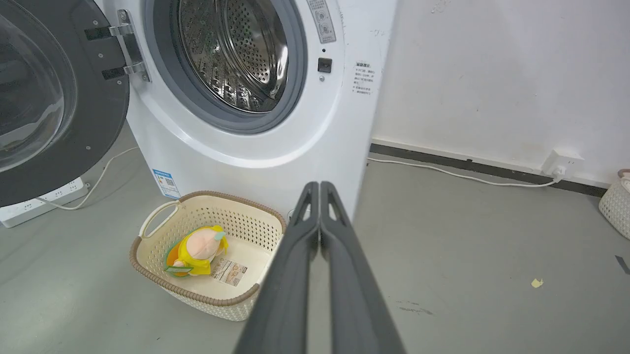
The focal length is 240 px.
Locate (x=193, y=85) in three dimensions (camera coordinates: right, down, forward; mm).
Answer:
(-273, -203, 543)

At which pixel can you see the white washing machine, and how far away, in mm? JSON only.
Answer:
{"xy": [295, 147], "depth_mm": 509}

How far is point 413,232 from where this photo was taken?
73.4 centimetres

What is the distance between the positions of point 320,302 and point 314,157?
335 millimetres

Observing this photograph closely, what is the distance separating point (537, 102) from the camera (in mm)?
756

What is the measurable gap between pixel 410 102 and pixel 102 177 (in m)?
1.189

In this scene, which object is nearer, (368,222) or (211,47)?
(211,47)

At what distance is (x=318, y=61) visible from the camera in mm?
394

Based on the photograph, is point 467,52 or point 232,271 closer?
point 232,271

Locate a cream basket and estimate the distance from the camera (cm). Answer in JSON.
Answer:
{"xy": [147, 236], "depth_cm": 52.4}

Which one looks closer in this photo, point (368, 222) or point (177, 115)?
point (177, 115)

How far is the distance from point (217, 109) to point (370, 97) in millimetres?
355

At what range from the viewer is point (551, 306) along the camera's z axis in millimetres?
556

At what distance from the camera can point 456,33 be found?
0.718 m

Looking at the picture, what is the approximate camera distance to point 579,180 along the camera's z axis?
0.833 meters

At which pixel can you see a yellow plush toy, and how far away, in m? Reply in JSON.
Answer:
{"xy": [197, 250], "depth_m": 0.510}

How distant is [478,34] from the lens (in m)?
0.702

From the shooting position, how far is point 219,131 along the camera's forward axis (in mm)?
554

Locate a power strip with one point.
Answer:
[37, 205]

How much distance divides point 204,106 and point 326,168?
30.8 centimetres

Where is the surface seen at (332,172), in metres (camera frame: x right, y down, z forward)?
(0.039, -0.006, 0.496)
